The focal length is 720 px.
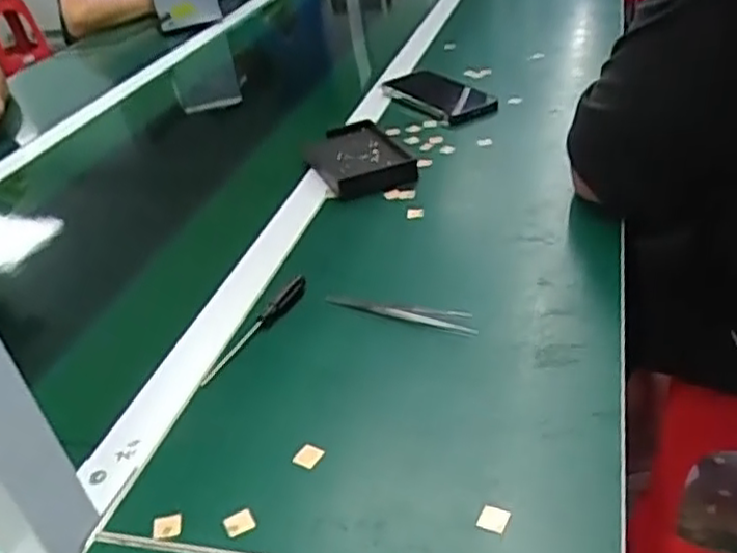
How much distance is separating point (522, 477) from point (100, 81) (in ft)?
5.166

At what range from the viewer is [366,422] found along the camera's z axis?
470 millimetres

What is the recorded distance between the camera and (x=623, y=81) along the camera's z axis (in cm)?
58.2

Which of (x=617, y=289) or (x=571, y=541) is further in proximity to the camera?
(x=617, y=289)

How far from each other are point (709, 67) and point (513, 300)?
0.243 metres

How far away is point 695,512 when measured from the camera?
1195 millimetres

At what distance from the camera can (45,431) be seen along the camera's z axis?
1.280 feet

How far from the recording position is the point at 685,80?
1.905 ft

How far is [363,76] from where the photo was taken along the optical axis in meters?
1.991

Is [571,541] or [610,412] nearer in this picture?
[571,541]

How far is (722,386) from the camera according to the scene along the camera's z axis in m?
0.821

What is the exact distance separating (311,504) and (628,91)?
0.414 meters

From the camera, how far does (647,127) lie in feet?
2.046

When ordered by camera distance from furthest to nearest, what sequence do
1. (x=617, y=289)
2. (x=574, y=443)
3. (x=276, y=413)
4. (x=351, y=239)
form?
(x=351, y=239) → (x=617, y=289) → (x=276, y=413) → (x=574, y=443)

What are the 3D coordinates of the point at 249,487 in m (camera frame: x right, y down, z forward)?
(-0.071, 0.127, 0.435)

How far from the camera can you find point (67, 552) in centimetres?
40.8

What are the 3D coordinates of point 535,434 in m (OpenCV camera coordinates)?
(0.106, 0.100, 0.449)

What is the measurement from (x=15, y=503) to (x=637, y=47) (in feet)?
1.683

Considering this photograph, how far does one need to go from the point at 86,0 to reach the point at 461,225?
3.900ft

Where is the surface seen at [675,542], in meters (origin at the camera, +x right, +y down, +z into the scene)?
(0.440, 0.381, 0.995)

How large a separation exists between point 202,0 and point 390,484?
3.923 feet

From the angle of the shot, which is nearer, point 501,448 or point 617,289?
point 501,448

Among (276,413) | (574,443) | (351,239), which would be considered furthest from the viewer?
(351,239)
